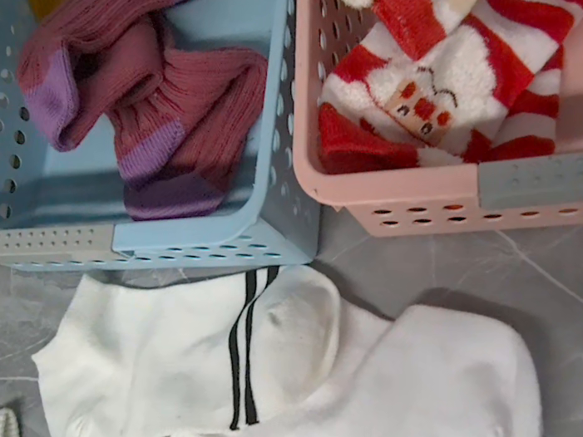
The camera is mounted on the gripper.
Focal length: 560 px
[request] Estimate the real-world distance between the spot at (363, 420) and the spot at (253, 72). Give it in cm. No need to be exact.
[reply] 18
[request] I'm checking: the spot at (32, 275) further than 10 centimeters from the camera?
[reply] yes
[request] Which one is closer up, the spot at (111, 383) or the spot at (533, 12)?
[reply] spot at (533, 12)
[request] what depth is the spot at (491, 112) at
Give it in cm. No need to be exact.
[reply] 24
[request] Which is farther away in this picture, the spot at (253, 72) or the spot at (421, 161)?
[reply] spot at (253, 72)
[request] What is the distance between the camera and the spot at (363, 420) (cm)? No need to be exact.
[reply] 24
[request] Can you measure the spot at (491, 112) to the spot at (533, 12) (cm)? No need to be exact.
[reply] 4
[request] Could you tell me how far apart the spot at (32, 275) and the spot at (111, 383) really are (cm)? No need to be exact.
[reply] 10
